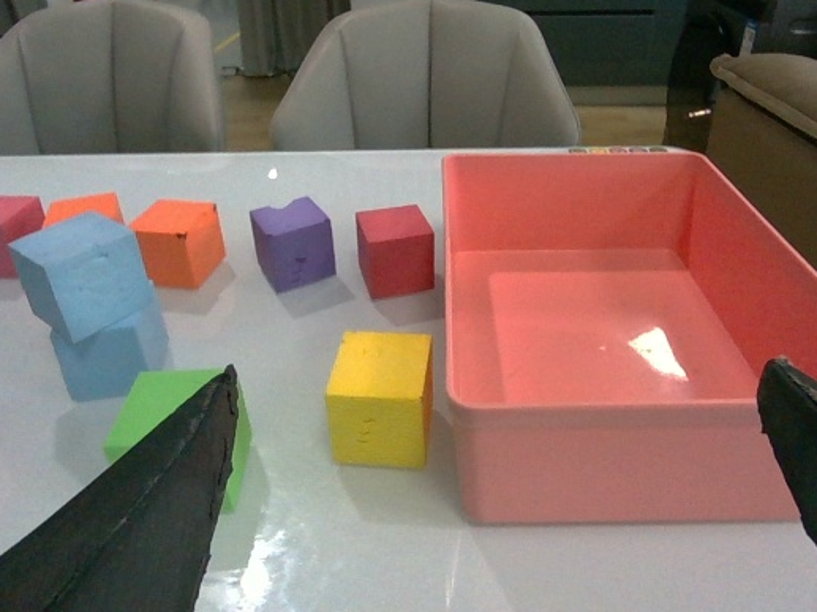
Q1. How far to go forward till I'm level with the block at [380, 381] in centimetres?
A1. 22 centimetres

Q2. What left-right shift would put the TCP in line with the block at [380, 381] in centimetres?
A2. 3 centimetres to the left

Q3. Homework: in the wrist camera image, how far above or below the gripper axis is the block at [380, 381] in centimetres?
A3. 20 centimetres down

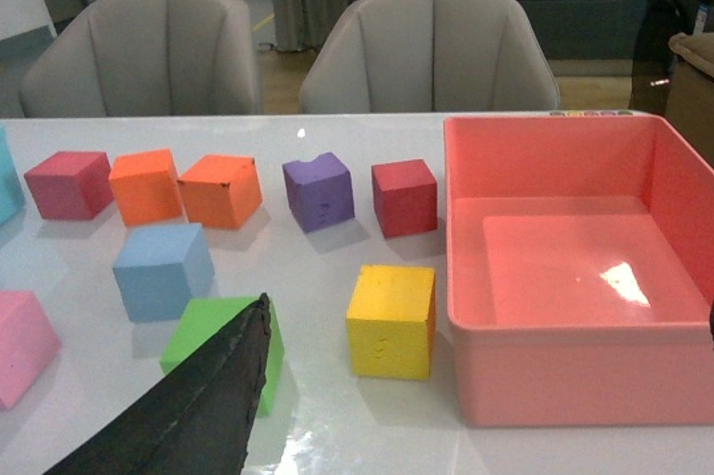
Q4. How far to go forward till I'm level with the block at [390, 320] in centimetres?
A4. 20 centimetres

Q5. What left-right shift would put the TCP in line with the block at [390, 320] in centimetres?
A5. 3 centimetres to the left

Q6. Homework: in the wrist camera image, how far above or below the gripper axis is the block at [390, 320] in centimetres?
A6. 20 centimetres down

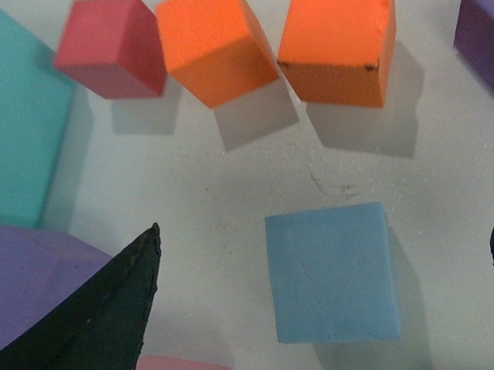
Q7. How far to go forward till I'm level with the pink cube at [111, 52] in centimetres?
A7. 20 centimetres

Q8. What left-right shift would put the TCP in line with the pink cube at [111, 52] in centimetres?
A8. 13 centimetres to the left

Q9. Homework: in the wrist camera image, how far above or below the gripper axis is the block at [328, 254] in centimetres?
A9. 7 centimetres down

